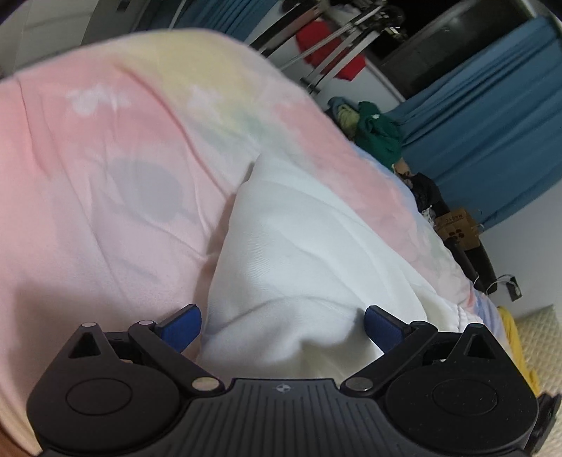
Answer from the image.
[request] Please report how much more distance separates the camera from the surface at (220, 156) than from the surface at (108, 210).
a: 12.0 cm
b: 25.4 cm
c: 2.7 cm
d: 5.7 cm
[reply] a
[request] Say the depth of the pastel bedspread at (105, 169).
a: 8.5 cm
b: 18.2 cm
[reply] b
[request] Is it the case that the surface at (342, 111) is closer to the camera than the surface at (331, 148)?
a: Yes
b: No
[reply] b
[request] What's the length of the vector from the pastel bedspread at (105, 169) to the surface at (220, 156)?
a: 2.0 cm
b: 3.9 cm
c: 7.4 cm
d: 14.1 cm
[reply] d
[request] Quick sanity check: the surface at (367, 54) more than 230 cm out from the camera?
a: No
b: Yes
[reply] a
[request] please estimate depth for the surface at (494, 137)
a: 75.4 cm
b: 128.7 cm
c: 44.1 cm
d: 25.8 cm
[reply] b
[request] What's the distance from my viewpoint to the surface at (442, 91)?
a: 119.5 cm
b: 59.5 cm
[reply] a
